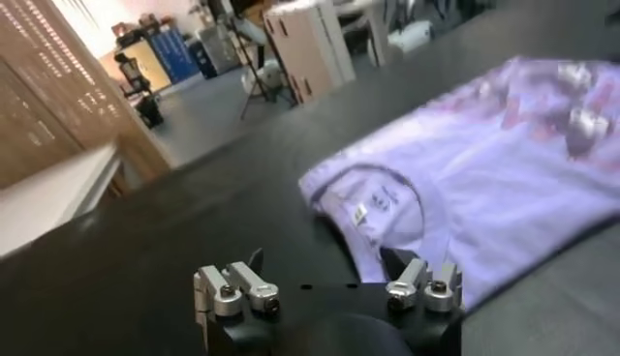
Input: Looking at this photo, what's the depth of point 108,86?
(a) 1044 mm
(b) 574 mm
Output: (a)
